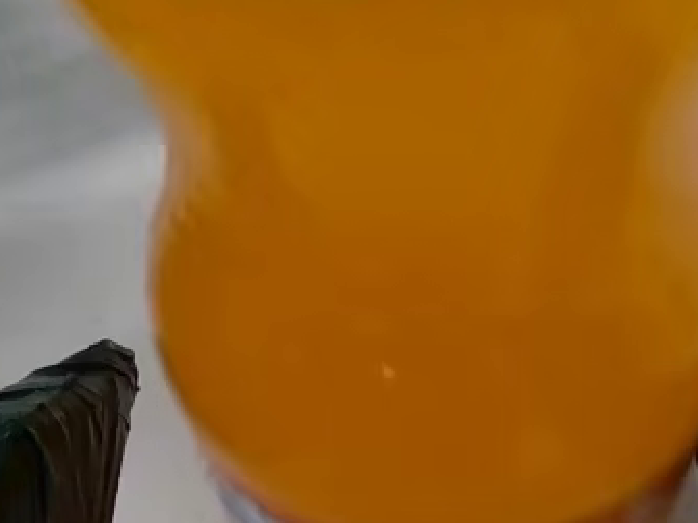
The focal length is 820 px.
What is the depth value of the spot at (121, 424)?
That's 0.090 m.
How far are the spot at (121, 424) and the spot at (9, 499) from each other?
Straight line: 0.027 m.
What's the range from the camera to the spot at (5, 480)?
It's roughly 0.064 m from the lens.
Estimate the real-world distance between the spot at (9, 405) and the spot at (63, 455).
Around 0.007 m.
Where along the depth axis is the spot at (9, 405), counting from the camera?
Approximately 0.076 m.
